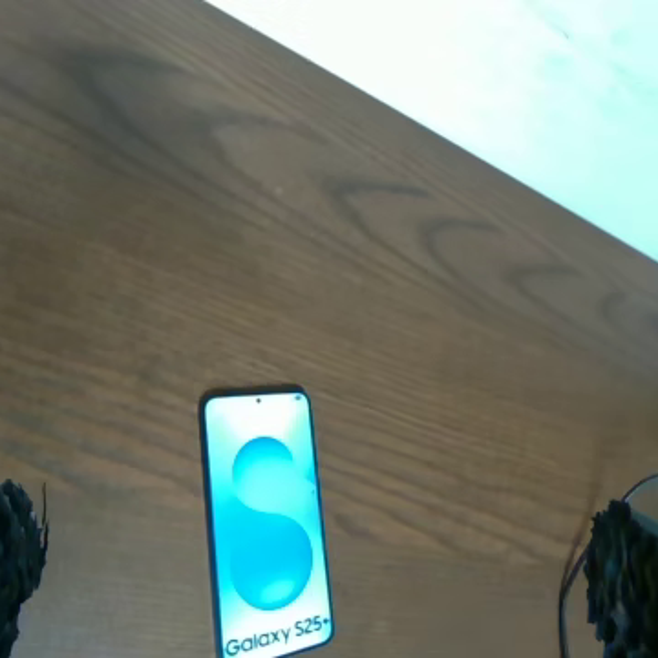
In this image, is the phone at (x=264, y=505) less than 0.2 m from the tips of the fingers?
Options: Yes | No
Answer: No
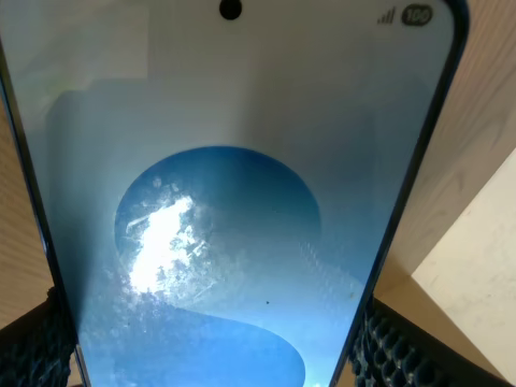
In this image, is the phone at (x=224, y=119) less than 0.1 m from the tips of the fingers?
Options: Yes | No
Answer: Yes
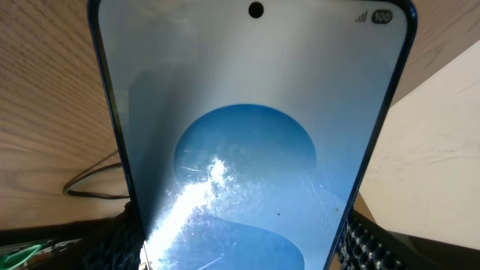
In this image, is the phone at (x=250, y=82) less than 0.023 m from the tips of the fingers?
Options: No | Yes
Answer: No
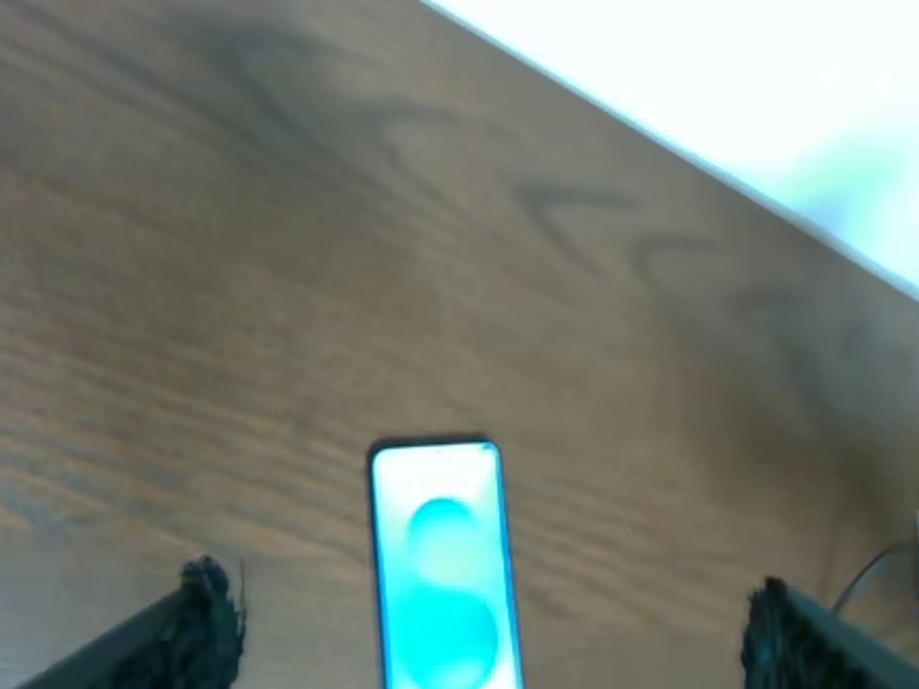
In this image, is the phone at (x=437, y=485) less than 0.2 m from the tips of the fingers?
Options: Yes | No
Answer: No
